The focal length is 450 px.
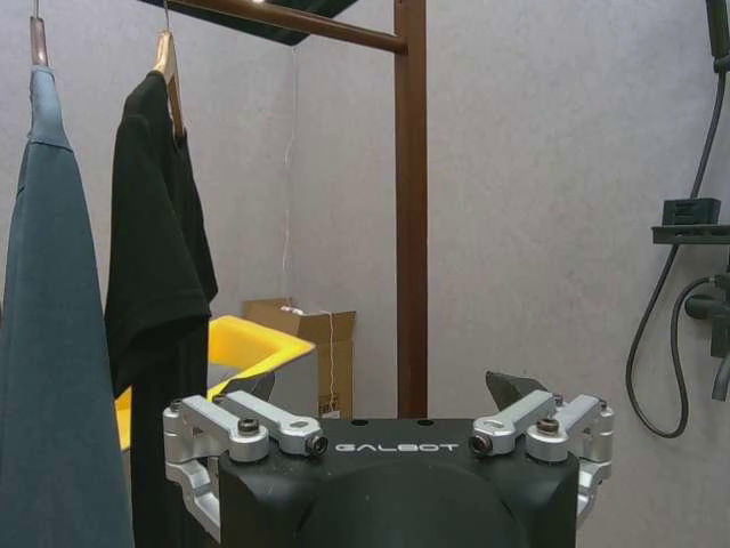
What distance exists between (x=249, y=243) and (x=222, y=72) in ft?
2.24

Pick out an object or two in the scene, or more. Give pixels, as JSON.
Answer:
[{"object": "bar", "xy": [300, 17]}, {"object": "garment", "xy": [157, 287]}, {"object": "post", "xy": [411, 207]}]

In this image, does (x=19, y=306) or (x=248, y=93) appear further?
(x=248, y=93)

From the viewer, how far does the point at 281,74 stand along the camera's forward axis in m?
1.85

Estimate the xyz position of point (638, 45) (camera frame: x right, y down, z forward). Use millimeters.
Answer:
(512, -428, 816)

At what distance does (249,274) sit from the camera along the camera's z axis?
1.89 meters

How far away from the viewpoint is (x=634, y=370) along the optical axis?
845 millimetres

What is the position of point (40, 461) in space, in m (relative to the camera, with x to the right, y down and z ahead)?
(-0.211, 0.122, 0.292)

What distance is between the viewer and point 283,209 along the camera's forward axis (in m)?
1.94

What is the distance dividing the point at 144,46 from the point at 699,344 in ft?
6.21

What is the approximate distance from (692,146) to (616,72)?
0.673 ft

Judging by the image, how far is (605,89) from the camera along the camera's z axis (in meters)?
0.86

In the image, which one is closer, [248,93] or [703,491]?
[703,491]

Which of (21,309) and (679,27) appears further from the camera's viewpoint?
(679,27)

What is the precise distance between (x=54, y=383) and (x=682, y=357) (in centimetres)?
90.6

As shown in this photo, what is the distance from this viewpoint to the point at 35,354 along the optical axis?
295 millimetres

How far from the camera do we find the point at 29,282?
0.30 m

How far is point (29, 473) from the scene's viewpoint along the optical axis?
28.9 cm
